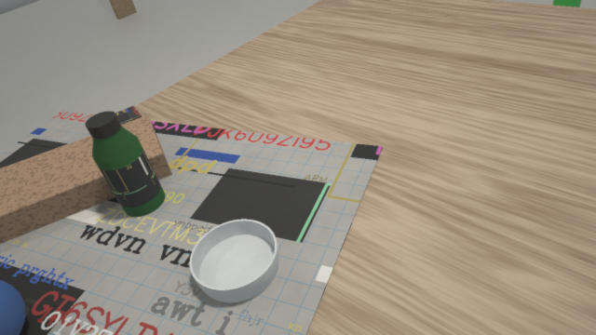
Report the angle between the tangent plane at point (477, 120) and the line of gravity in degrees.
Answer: 90
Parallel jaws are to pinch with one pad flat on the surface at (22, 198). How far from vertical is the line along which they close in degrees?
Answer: 0
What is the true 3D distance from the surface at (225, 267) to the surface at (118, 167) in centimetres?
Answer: 15
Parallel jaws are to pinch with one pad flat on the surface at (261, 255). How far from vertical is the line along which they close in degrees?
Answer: 0
